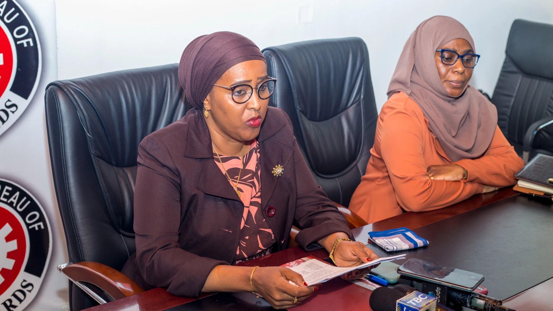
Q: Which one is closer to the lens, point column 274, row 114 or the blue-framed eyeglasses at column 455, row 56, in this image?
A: point column 274, row 114
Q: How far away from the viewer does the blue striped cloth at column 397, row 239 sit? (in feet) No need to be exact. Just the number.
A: 5
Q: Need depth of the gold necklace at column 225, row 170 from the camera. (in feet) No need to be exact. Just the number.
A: 6
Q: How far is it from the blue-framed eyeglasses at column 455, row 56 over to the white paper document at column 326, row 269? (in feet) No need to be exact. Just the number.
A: 3
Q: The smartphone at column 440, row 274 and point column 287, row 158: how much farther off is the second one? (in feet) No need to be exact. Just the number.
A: 1
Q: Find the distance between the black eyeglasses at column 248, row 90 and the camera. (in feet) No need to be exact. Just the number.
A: 5
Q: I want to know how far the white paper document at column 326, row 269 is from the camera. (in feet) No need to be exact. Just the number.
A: 5
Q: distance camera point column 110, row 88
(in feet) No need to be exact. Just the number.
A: 6
